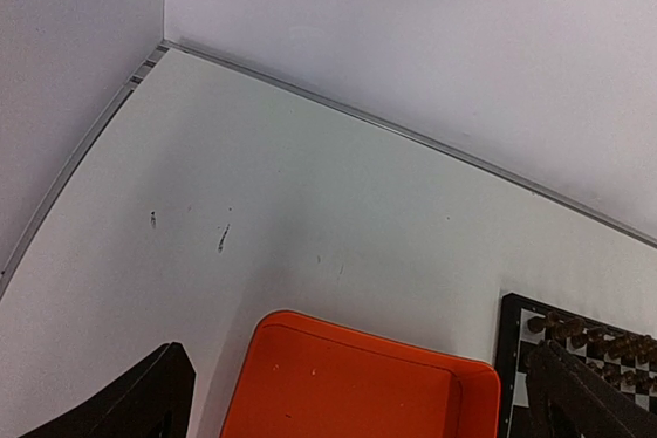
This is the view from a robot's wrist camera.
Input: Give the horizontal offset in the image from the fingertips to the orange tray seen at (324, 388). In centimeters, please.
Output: 2.6 left
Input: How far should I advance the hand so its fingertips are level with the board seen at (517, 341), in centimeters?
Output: 16.9
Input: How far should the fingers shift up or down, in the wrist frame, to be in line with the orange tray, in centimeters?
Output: 18.0 down
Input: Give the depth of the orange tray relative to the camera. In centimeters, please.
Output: 27.2
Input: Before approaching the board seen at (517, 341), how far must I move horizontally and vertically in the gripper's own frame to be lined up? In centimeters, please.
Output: 14.8 right, 20.1 down
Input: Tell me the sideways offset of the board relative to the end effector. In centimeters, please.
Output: 14.8 right
